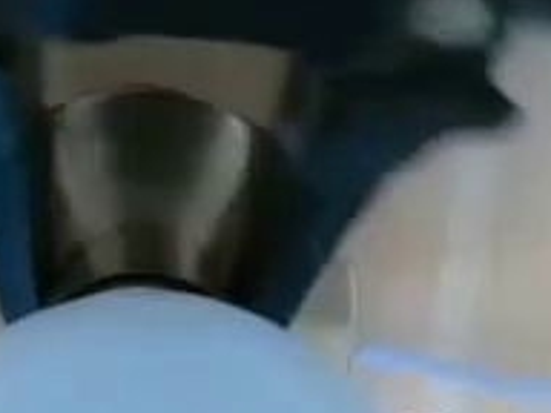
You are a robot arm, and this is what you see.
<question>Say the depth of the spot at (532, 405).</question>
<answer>approximately 23.9 cm</answer>
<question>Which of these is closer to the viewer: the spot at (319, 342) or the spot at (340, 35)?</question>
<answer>the spot at (340, 35)</answer>
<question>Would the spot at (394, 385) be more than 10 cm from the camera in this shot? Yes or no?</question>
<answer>yes</answer>
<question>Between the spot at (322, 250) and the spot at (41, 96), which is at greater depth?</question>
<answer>the spot at (322, 250)</answer>
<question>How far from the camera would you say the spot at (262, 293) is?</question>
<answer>approximately 18.9 cm</answer>
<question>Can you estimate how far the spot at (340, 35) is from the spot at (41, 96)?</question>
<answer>approximately 7.2 cm</answer>
